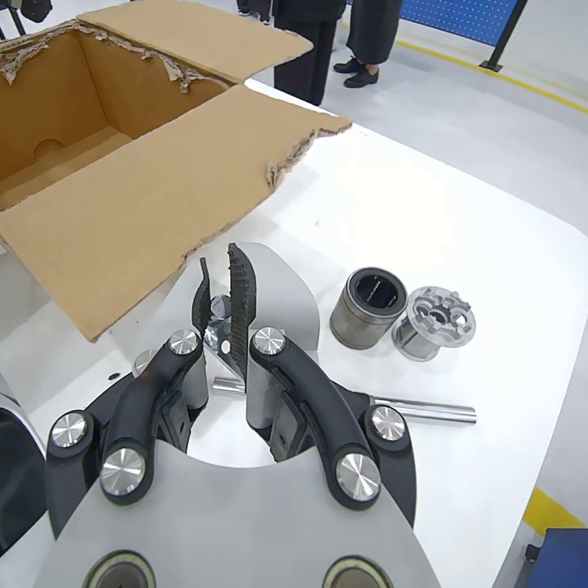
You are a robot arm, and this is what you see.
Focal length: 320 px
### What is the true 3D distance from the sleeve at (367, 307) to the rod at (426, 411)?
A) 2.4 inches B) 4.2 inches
B)

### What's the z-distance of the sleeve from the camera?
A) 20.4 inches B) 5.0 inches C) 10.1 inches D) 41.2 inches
C)

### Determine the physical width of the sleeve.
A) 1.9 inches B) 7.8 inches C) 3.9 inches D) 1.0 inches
A)

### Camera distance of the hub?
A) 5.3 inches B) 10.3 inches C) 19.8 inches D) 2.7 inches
B)

